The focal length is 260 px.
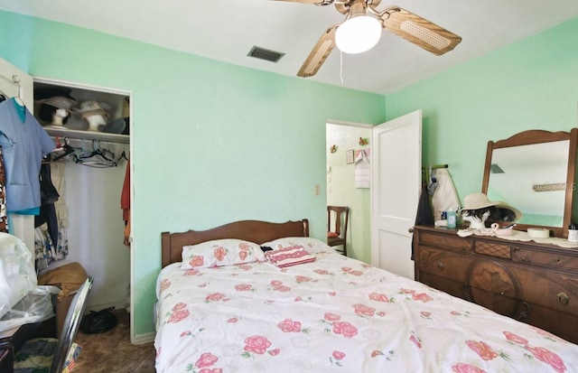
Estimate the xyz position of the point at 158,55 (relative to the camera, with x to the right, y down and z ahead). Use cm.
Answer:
(-114, -114, 223)

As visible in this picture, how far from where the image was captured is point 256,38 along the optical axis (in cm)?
209

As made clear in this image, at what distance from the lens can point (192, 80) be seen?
2.35m

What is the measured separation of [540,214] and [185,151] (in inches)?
117

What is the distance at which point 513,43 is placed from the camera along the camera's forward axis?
2.16 m

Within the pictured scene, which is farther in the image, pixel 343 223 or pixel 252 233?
pixel 343 223

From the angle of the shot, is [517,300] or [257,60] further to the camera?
[257,60]

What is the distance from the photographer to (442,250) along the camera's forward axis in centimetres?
227

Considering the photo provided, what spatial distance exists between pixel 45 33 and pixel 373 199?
3458 mm

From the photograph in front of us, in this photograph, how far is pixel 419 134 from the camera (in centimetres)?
262

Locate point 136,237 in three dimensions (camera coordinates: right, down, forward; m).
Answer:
(-1.28, 0.42, 2.15)

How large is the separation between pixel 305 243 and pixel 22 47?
2.67 metres

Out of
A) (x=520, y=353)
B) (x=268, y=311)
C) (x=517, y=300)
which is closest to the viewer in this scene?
(x=520, y=353)

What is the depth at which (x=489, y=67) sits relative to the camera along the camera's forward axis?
232 centimetres

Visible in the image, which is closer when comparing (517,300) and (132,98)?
(517,300)

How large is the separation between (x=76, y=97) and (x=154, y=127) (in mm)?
1146

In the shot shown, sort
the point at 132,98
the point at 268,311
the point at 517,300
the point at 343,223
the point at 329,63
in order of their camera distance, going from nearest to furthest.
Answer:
1. the point at 268,311
2. the point at 517,300
3. the point at 132,98
4. the point at 329,63
5. the point at 343,223

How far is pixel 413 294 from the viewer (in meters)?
1.49

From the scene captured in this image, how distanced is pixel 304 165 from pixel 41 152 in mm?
2190

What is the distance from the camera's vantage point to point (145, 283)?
2174 mm

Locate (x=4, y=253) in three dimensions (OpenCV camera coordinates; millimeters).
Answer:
(-1203, 283, 1084)

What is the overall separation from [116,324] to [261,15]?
2940mm

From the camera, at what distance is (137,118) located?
7.04 feet
